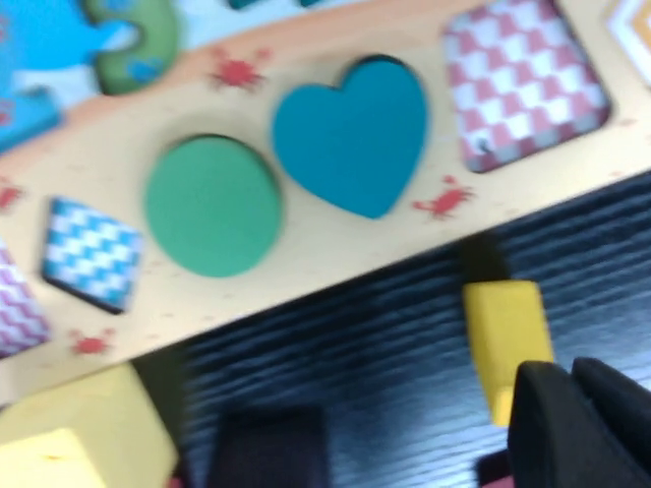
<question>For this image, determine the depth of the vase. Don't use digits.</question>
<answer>no vase in view</answer>
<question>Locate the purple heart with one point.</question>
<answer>no purple heart in view</answer>
<question>Give the pixel coordinates of a green circle.</question>
<answer>212,206</answer>
<question>Point to the blue heart.</question>
<answer>353,133</answer>
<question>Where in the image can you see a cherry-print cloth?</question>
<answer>not in this picture</answer>
